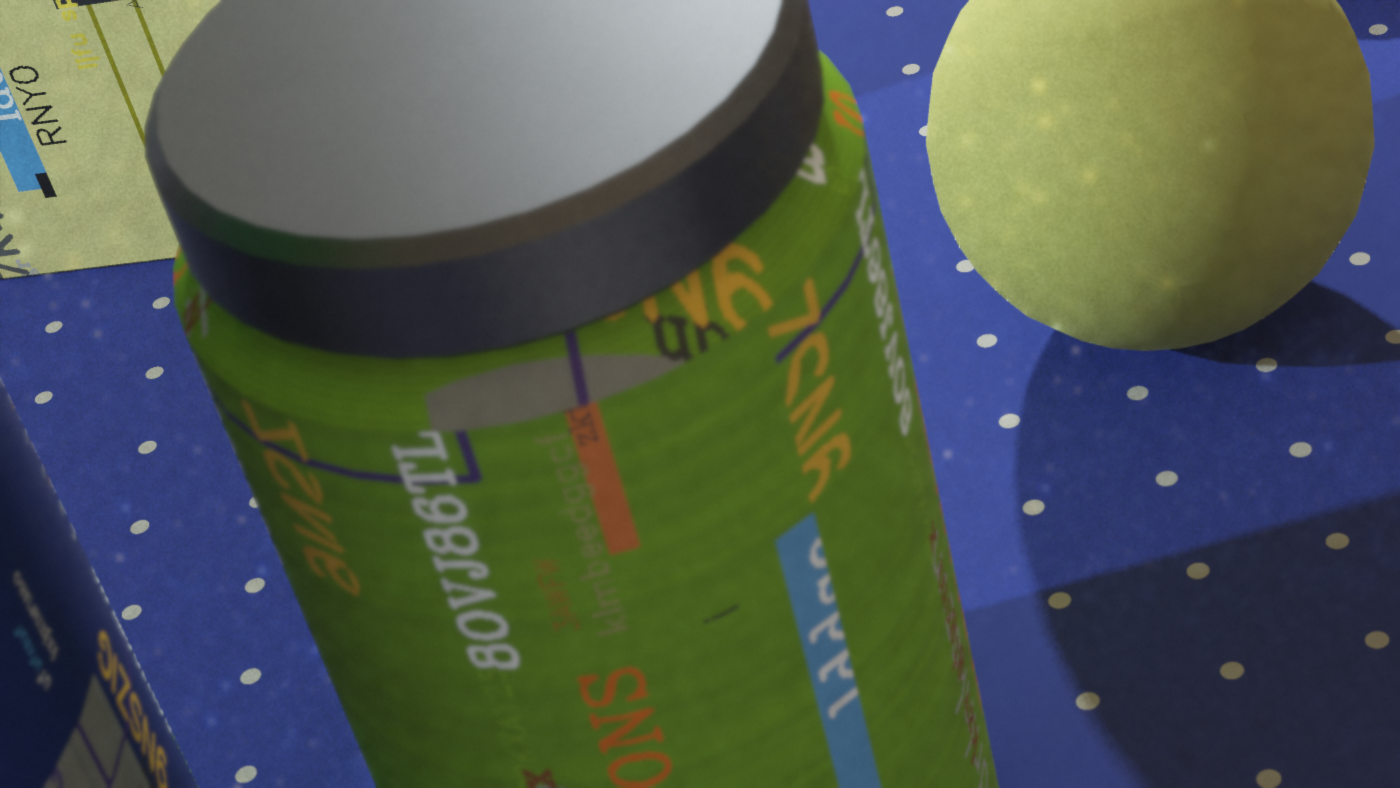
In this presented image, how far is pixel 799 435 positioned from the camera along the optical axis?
0.280 meters

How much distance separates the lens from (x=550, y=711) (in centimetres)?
29.0

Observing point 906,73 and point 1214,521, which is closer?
point 1214,521

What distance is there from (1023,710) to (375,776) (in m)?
0.099

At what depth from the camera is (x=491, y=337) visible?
0.856 ft

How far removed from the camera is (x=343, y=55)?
0.282 metres

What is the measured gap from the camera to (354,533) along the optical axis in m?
0.280

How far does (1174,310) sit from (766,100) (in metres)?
0.149

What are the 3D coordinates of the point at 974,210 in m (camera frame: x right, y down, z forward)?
(0.040, -0.027, 0.404)

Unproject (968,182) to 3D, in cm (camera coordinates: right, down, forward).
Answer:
(3.9, -3.1, 40.3)

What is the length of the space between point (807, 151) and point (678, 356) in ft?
0.085

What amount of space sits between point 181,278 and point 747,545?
0.066 meters

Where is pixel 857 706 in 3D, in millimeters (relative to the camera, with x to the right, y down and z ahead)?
(17, 34, 305)

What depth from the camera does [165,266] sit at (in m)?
0.503

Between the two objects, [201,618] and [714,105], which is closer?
[714,105]

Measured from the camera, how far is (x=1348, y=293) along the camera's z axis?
1.413 ft

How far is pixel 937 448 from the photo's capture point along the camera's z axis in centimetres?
42.3

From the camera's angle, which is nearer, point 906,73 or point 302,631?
point 302,631

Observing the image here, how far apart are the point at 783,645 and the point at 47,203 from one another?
24.8cm

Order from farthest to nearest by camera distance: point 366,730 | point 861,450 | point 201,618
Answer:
point 201,618 → point 366,730 → point 861,450

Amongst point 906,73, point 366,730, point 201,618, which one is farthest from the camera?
point 906,73

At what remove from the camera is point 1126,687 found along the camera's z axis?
0.379 meters
